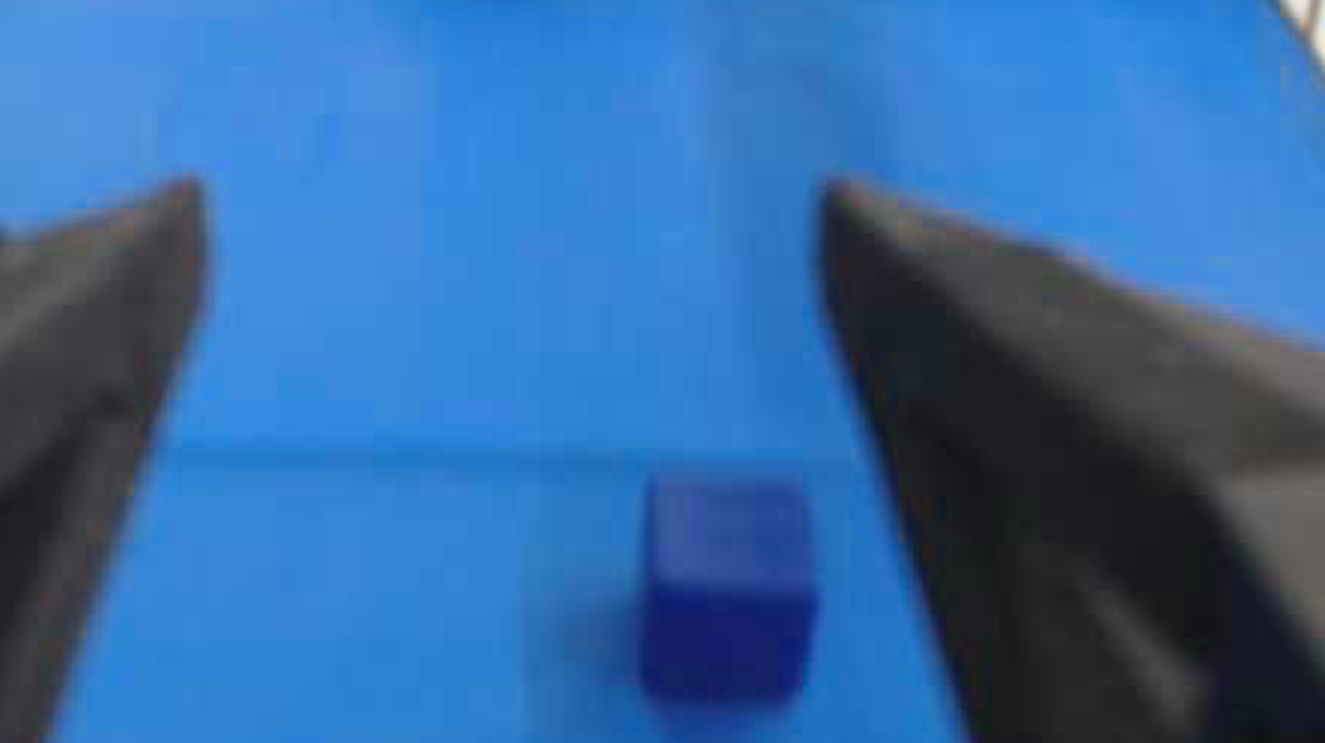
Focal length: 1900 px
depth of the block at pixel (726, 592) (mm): 441
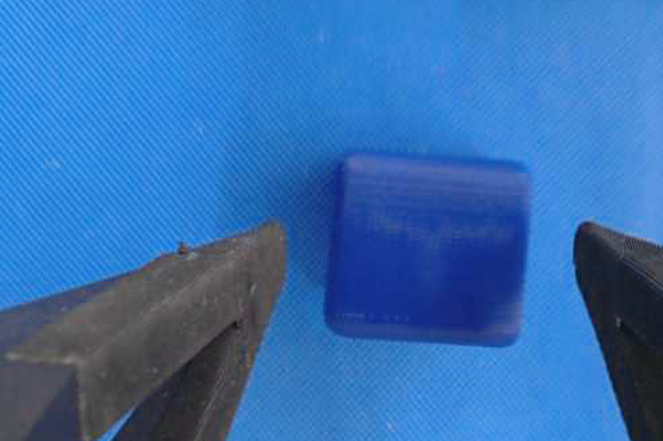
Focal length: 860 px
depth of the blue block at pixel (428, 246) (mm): 175
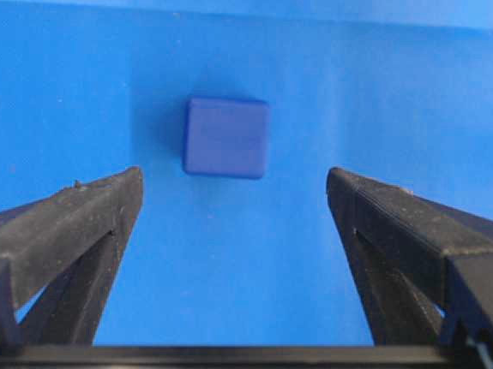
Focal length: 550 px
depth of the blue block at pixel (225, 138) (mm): 263
